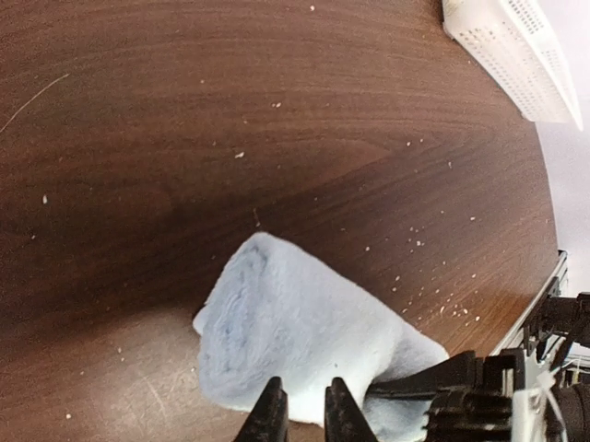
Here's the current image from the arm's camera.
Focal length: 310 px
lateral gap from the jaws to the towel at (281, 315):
Left by 10 millimetres
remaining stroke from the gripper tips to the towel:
35 millimetres
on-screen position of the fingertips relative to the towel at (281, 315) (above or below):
Below
